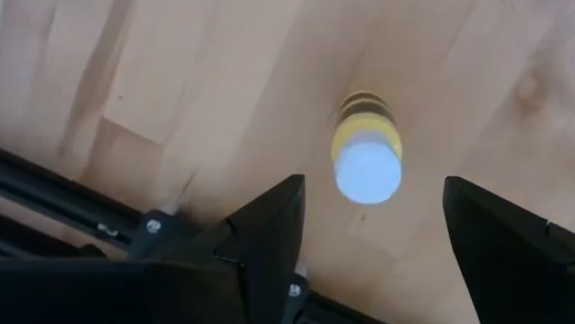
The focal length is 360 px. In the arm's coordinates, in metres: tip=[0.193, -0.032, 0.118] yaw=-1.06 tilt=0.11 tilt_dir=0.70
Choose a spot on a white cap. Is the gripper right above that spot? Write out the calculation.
White cap: pixel (368, 152)
Going straight down, the gripper lands at: (368, 155)
Error right in the image ≈ 0.000 m
Error up in the image ≈ 0.001 m
Image right, in the arm's axes = (cos(yaw), sin(yaw)) = (cos(-1.06), sin(-1.06)) = (0.489, -0.872)
Image up, in the arm's axes = (-sin(yaw), cos(yaw)) = (0.872, 0.489)
Move = error right * image right + error up * image up = 0.000 * (0.489, -0.872) + 0.001 * (0.872, 0.489) = (0.001, 0.000) m
Goal = tip + move = (0.193, -0.032) + (0.001, 0.000) = (0.194, -0.032) m
Distance to move = sqrt(0.001^2 + 0.000^2) = 0.001 m
Lined up (within 0.02 m)? 0.001 < 0.02, so yes
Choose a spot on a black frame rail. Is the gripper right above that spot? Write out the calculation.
Black frame rail: pixel (50, 201)
Going straight down, the gripper lands at: (368, 155)
Error right in the image ≈ -0.218 m
Error up in the image ≈ -0.064 m
Image right, in the arm's axes = (cos(yaw), sin(yaw)) = (cos(-1.06), sin(-1.06)) = (0.489, -0.872)
Image up, in the arm's axes = (-sin(yaw), cos(yaw)) = (0.872, 0.489)
Move = error right * image right + error up * image up = -0.218 * (0.489, -0.872) + (-0.064) * (0.872, 0.489) = (-0.162, 0.159) m
Goal = tip + move = (0.193, -0.032) + (-0.162, 0.159) = (0.031, 0.127) m
Distance to move = sqrt((-0.162)^2 + 0.159^2) = 0.227 m
Lined up (within 0.02 m)? 0.227 >= 0.02, so no
